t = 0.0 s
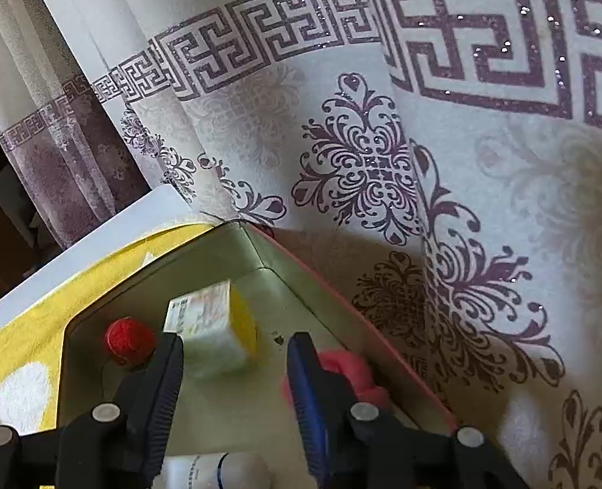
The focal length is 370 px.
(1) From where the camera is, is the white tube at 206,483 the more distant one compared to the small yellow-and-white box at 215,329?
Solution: No.
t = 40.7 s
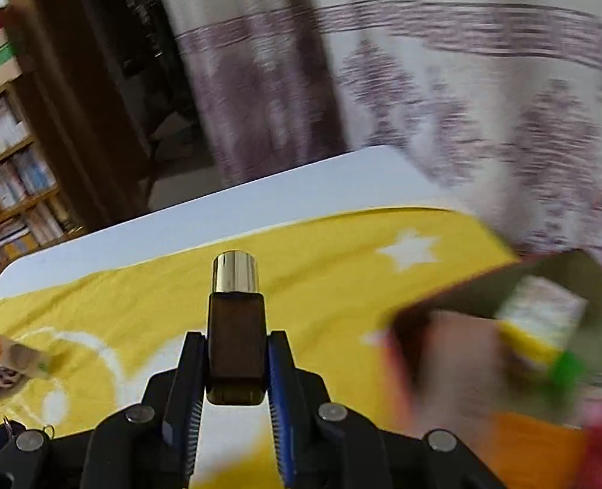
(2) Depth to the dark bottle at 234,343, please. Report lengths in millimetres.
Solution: 112 millimetres.
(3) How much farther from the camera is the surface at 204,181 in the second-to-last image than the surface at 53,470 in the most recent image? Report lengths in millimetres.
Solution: 359 millimetres.
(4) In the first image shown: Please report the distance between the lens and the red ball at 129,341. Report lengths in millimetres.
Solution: 250 millimetres.
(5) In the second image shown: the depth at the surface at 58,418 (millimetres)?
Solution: 249 millimetres.
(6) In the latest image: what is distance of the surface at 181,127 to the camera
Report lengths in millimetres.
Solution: 2910 millimetres.
